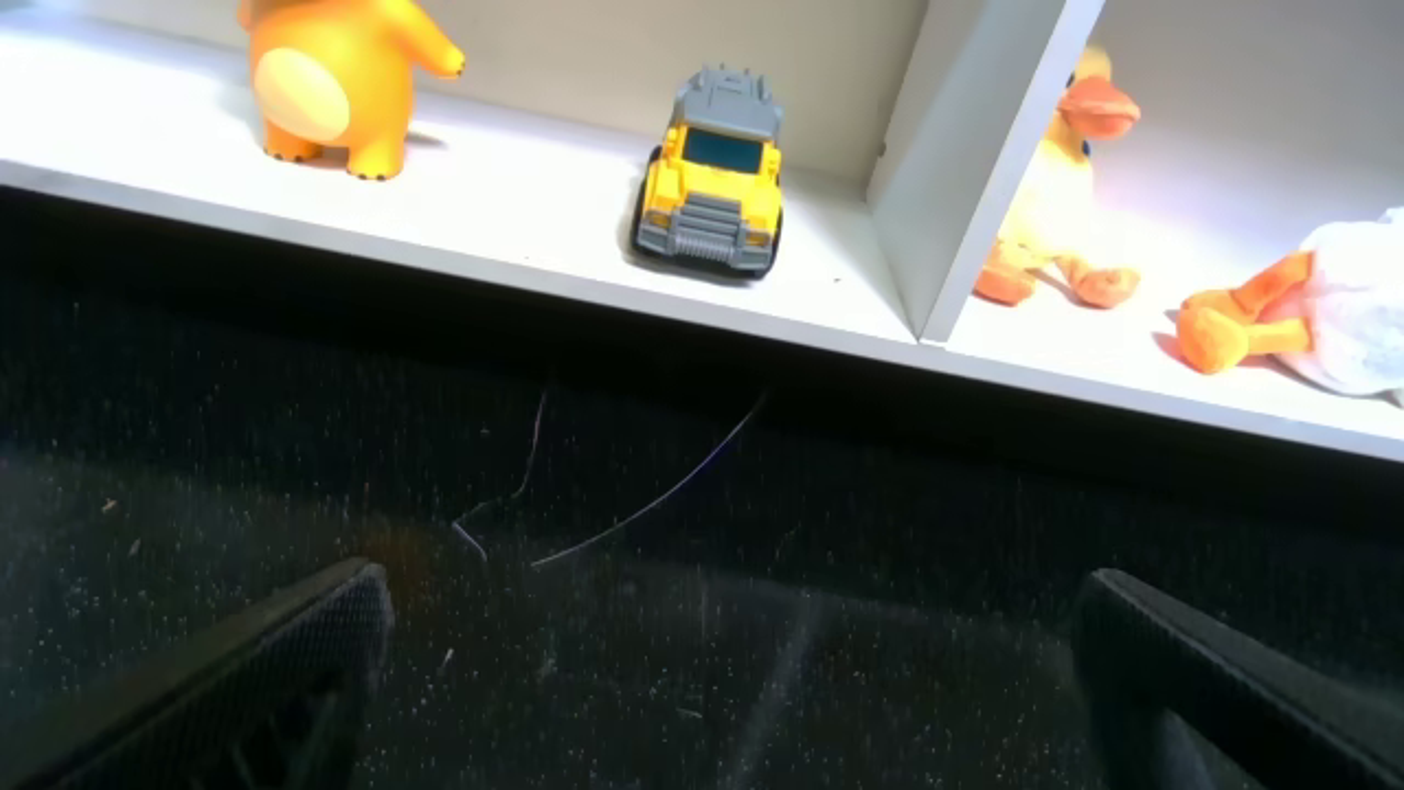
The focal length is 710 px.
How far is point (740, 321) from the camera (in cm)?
30.0
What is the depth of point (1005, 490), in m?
0.393
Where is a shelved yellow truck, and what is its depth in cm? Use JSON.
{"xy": [709, 216], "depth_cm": 28.0}
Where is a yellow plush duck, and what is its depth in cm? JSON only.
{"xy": [1045, 231], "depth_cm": 34.5}
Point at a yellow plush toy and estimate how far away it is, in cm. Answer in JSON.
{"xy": [338, 51], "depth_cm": 28.6}
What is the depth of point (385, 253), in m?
0.292
